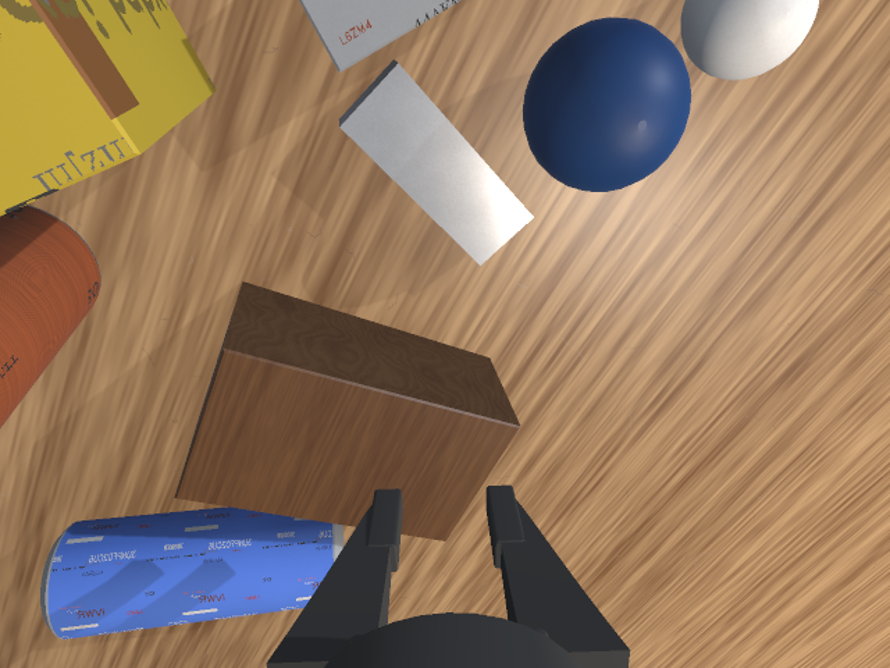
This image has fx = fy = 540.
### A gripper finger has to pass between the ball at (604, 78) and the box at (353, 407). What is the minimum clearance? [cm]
9.4 centimetres.

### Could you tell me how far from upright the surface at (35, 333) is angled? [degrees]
0°.

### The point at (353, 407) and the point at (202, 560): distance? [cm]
12.0 centimetres.

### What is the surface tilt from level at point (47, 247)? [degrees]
90°.

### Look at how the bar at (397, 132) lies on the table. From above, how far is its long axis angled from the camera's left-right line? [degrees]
47°.

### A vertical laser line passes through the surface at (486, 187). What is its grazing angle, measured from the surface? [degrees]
90°.

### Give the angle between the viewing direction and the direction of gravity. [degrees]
33°.

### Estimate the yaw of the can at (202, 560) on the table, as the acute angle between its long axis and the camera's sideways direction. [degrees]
4°.

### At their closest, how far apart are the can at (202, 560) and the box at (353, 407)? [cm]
2.4 centimetres.

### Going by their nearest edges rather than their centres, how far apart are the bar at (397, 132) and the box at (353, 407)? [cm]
4.8 centimetres.

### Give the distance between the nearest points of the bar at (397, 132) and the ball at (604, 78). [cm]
1.6 centimetres.

